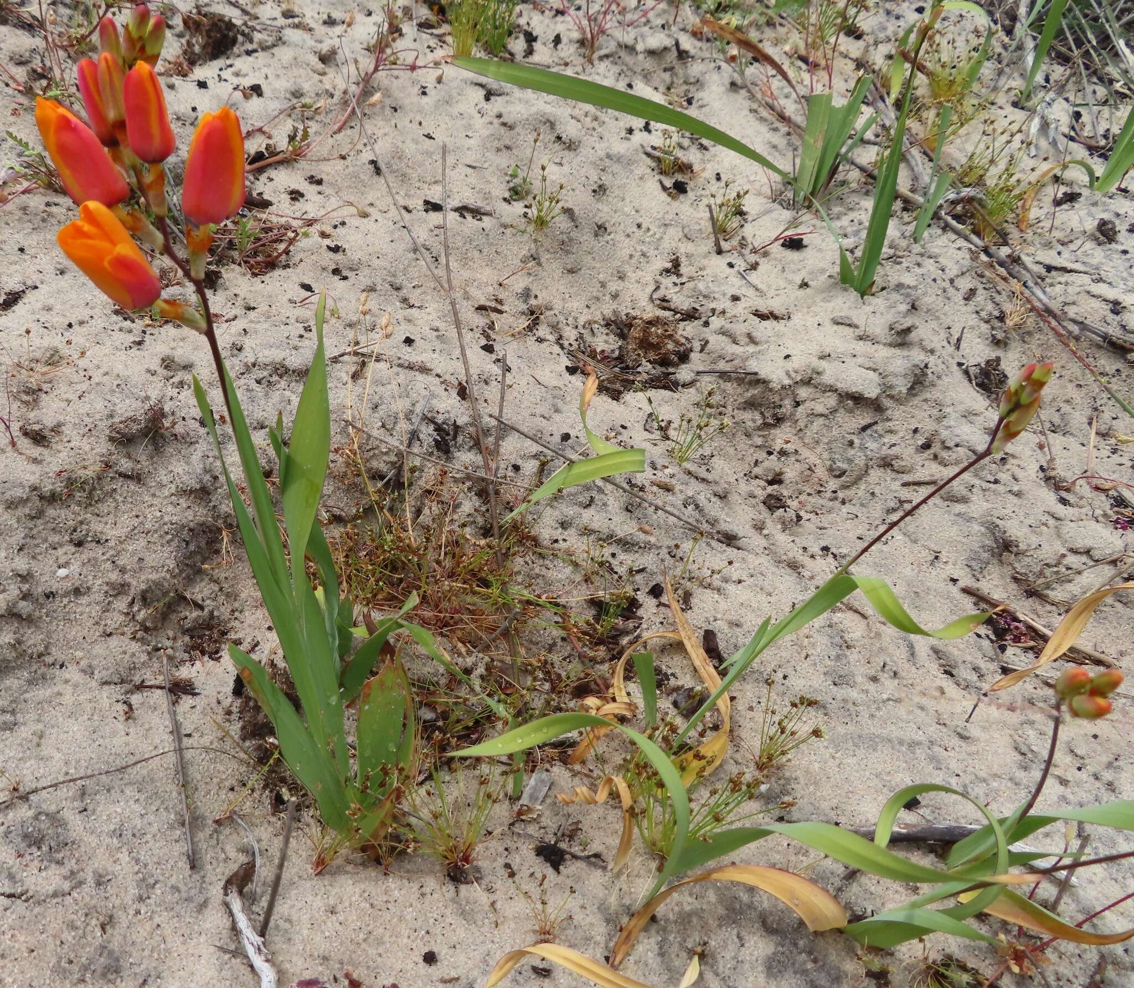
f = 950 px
depth of the bud with red tip at column 215, row 170
[millimetres]
Estimated at 306 millimeters.
Which is nearer in depth, the slender wiry stem at column 922, row 501 or the broad green leaf at column 608, row 102?
Pretty sure it's the slender wiry stem.
What distance is there between the broad green leaf at column 608, row 102 and the dried yellow leaf at column 758, row 878 (millimetres)?
I'd say 345 millimeters.
Give me the depth of the dried yellow leaf at column 758, row 878. [millimetres]
Approximately 390 millimeters.
Is the camera more than 940 millimeters away from pixel column 787, row 569?
no
How far does the camera sit from pixel column 434, row 473 (millimetres)?
Roughly 563 millimeters.
Check: pixel column 1000, row 468 nearer than 300 millimeters to camera?
no
I'd like the distance from the camera to pixel column 178, row 688. [millimetres]
460 millimeters from the camera.
